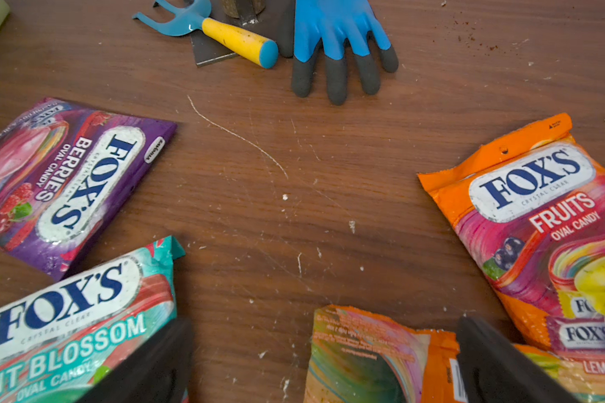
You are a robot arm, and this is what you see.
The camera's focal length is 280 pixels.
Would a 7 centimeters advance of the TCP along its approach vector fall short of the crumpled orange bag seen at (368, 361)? No.
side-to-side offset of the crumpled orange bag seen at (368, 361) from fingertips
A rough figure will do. Right by 3 centimeters.
